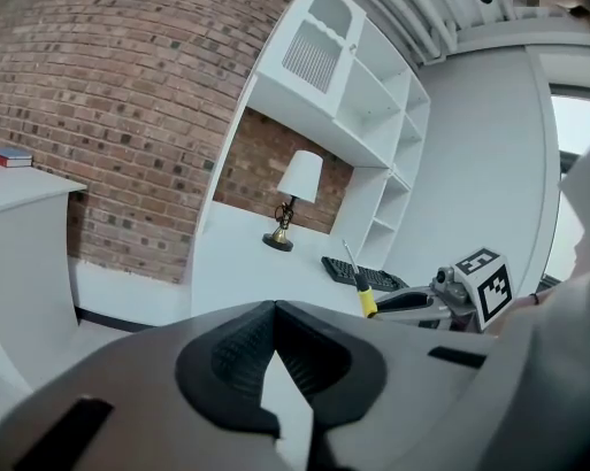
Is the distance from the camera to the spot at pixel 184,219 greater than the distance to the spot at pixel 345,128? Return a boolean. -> True
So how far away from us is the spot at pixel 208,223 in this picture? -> About 612 mm.
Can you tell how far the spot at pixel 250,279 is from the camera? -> About 370 mm.
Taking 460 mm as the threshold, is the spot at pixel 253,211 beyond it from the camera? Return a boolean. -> True
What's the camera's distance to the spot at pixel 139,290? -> About 668 mm.
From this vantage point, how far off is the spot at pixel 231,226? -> About 706 mm.
